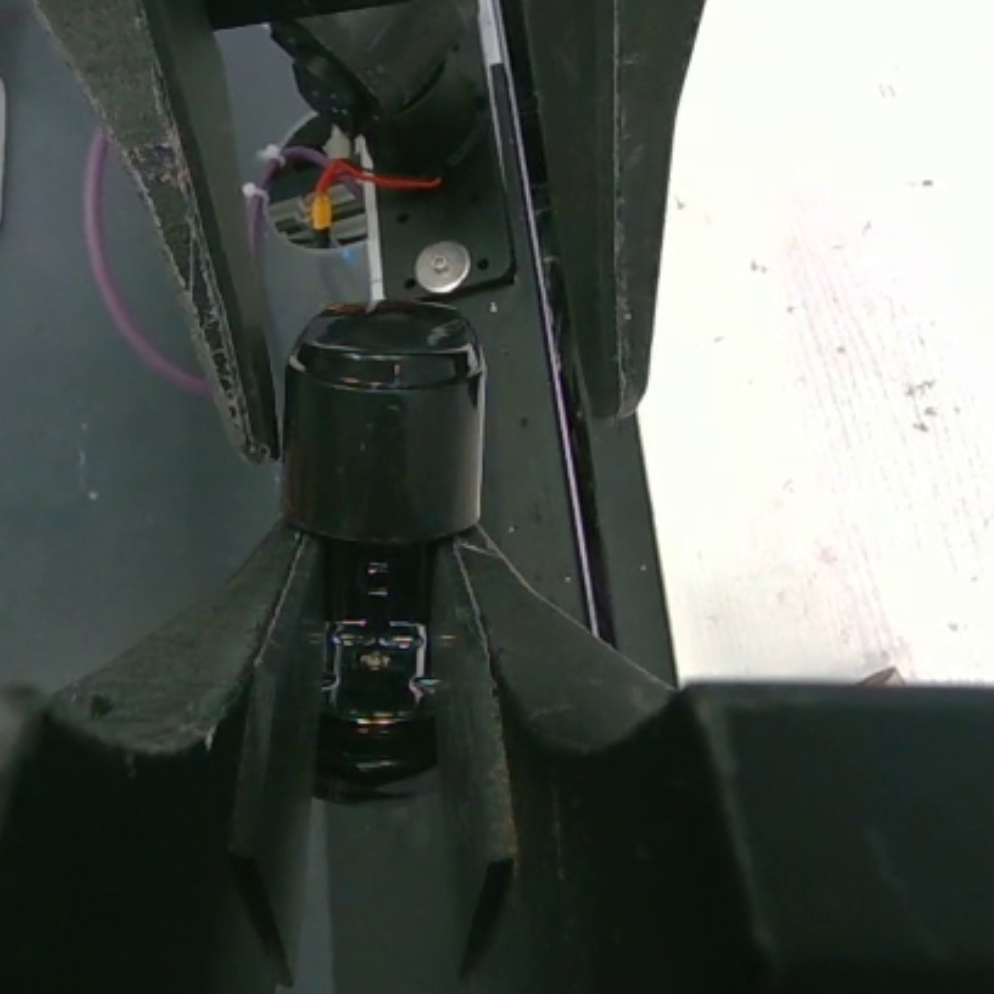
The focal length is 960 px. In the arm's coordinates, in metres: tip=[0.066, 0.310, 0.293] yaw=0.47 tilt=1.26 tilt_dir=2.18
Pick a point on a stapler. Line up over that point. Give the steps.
Stapler: at (383, 439)
Going straight down, the gripper lands at: (378, 531)
Offset right in the picture ≈ 0.013 m
Offset up in the picture ≈ 0.005 m
Picture right, in the arm's axes = (cos(yaw), sin(yaw)) = (cos(0.47), sin(0.47)) = (0.892, 0.453)
Picture up, in the arm's axes = (-sin(yaw), cos(yaw)) = (-0.453, 0.892)
Move = offset right × picture right + offset up × picture up = 0.013 × (0.892, 0.453) + 0.005 × (-0.453, 0.892) = (0.009, 0.010) m
Target = tip + move = (0.066, 0.310) + (0.009, 0.010) = (0.075, 0.320) m
Distance to move = √(0.009² + 0.010²) = 0.013 m
Lined up already (within 0.02 m)? 0.013 < 0.02, so yes
